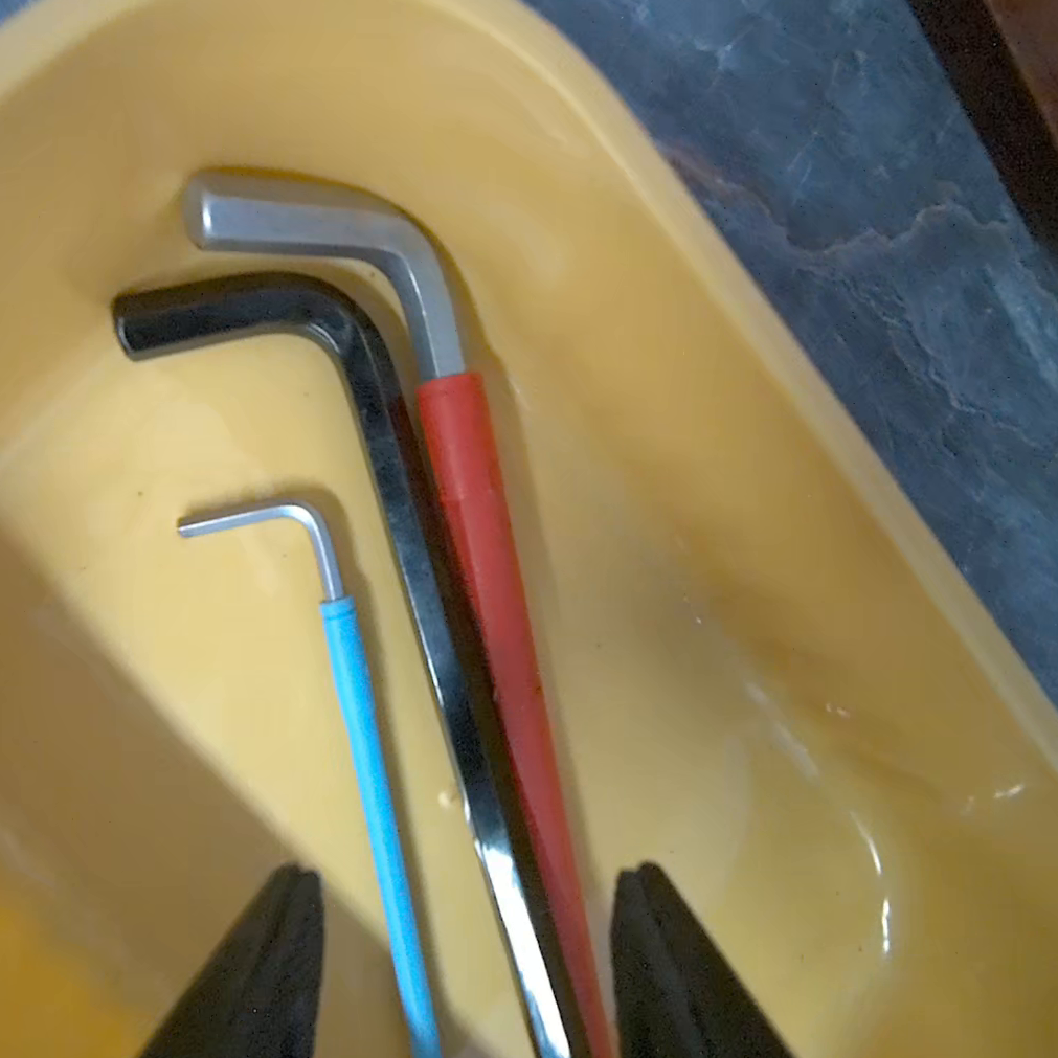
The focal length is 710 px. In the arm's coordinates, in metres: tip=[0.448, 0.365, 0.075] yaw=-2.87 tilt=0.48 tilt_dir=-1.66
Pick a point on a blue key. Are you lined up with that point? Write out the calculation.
Blue key: pixel (377, 769)
Spot straight below the gripper: (410, 769)
Offset right in the picture ≈ -0.008 m
Offset up in the picture ≈ 0.002 m
Picture right, in the arm's axes = (cos(yaw), sin(yaw)) = (cos(-2.87), sin(-2.87)) = (-0.963, -0.268)
Picture up, in the arm's axes = (-sin(yaw), cos(yaw)) = (0.268, -0.963)
Move = offset right × picture right + offset up × picture up = -0.008 × (-0.963, -0.268) + 0.002 × (0.268, -0.963) = (0.008, 0.000) m
Target = tip + move = (0.448, 0.365) + (0.008, 0.000) = (0.456, 0.365) m
Length of the move = √(0.008² + 0.000²) = 0.008 m
Lined up (within 0.02 m)? 0.008 < 0.02, so yes
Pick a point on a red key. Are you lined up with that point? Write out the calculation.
Red key: pixel (486, 573)
Spot straight below the gripper: (410, 769)
Offset right in the picture ≈ 0.013 m
Offset up in the picture ≈ 0.040 m
Picture right, in the arm's axes = (cos(yaw), sin(yaw)) = (cos(-2.87), sin(-2.87)) = (-0.963, -0.268)
Picture up, in the arm's axes = (-sin(yaw), cos(yaw)) = (0.268, -0.963)
Move = offset right × picture right + offset up × picture up = 0.013 × (-0.963, -0.268) + 0.040 × (0.268, -0.963) = (-0.002, -0.042) m
Target = tip + move = (0.448, 0.365) + (-0.002, -0.042) = (0.446, 0.323) m
Length of the move = √((-0.002)² + (-0.042)²) = 0.042 m
Lined up (within 0.02 m)? 0.042 ≥ 0.02, so no
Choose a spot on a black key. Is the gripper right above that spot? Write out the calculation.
Black key: pixel (429, 595)
Spot straight below the gripper: (410, 769)
Offset right in the picture ≈ 0.002 m
Offset up in the picture ≈ 0.036 m
Picture right, in the arm's axes = (cos(yaw), sin(yaw)) = (cos(-2.87), sin(-2.87)) = (-0.963, -0.268)
Picture up, in the arm's axes = (-sin(yaw), cos(yaw)) = (0.268, -0.963)
Move = offset right × picture right + offset up × picture up = 0.002 × (-0.963, -0.268) + 0.036 × (0.268, -0.963) = (0.008, -0.035) m
Target = tip + move = (0.448, 0.365) + (0.008, -0.035) = (0.456, 0.330) m
Length of the move = √(0.008² + (-0.035)²) = 0.036 m
Lined up (within 0.02 m)? 0.036 ≥ 0.02, so no
